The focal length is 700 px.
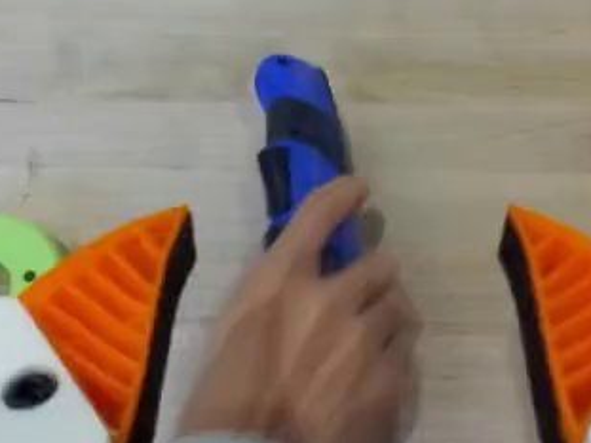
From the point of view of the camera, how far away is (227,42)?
15.33 inches

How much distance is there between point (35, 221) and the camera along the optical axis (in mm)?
398

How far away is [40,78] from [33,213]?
0.075 m

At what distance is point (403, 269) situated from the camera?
0.418m

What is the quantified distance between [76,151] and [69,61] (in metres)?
0.049

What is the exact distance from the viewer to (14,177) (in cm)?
39.3

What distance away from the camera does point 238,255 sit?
40.9cm

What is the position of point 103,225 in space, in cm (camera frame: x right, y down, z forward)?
(-10.8, 0.2, 39.9)

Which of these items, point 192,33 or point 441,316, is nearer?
point 192,33

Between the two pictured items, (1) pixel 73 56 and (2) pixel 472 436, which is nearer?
(1) pixel 73 56

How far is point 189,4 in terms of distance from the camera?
0.385 m

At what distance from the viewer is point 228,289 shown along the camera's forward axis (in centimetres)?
41.0

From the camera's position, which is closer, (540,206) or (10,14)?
(10,14)

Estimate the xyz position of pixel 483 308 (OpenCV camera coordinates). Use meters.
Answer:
(0.116, 0.054, 0.426)

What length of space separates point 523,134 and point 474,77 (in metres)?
0.046

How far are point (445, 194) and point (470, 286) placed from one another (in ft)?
0.194

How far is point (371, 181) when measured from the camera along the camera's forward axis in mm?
408

